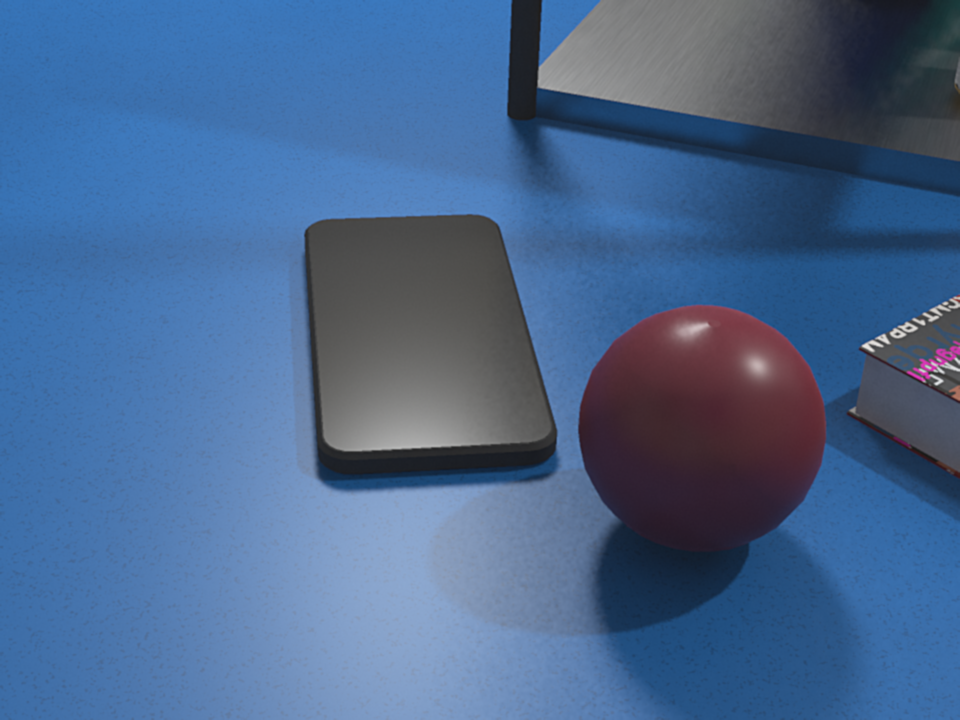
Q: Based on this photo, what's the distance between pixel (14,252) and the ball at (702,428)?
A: Roughly 11.3 in
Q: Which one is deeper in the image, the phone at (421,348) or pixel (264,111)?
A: Pixel (264,111)
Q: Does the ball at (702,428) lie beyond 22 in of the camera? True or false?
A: False
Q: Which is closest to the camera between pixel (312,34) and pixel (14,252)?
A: Pixel (14,252)
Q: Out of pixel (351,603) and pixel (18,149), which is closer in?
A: Pixel (351,603)
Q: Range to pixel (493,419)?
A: Roughly 18.5 in
